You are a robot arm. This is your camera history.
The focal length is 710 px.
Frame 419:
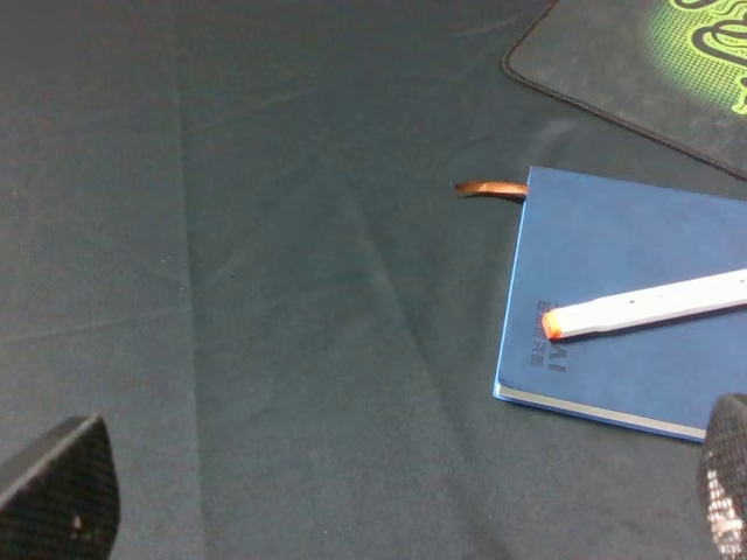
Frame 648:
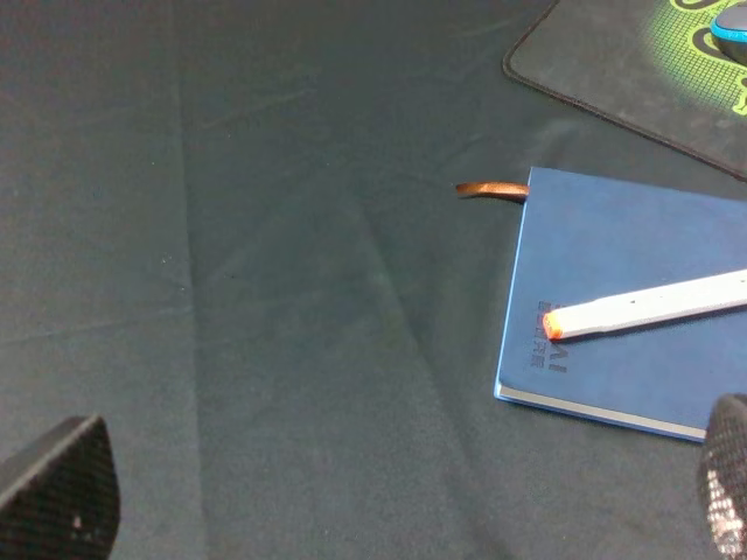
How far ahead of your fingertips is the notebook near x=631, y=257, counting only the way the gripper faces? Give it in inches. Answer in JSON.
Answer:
{"estimate_in": 10.6}
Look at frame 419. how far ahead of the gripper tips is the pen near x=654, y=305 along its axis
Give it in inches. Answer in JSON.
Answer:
{"estimate_in": 9.2}
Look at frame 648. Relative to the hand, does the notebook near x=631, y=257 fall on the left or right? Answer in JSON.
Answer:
{"estimate": "right"}
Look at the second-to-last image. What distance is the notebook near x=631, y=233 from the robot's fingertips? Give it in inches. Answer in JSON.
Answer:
{"estimate_in": 12.7}
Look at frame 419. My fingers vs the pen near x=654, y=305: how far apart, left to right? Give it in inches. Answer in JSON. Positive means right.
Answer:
{"right_in": 5.5}
